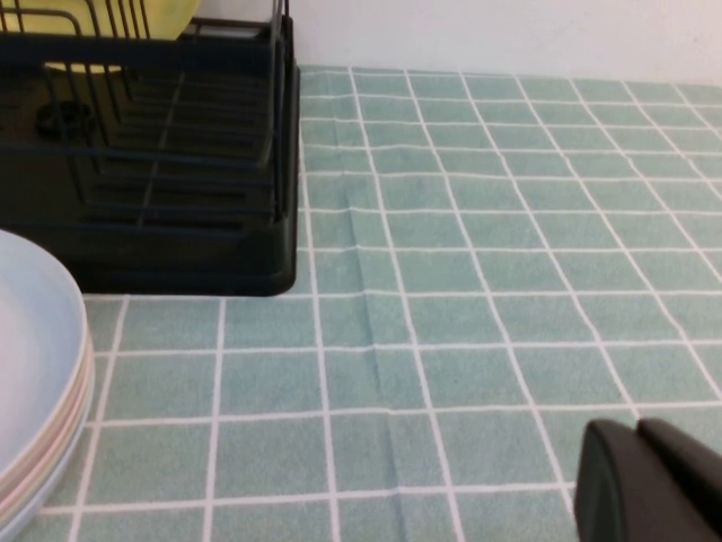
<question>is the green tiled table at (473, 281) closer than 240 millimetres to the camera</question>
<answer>no</answer>
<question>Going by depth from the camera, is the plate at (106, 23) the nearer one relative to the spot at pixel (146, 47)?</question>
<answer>no</answer>
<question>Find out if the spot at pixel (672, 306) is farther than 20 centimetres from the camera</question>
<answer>yes</answer>
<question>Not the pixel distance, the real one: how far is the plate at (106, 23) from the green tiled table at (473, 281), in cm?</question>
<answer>33.5 centimetres</answer>
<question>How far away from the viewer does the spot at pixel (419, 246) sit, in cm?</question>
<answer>43.0 centimetres</answer>
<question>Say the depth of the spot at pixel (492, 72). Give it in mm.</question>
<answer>628 millimetres</answer>
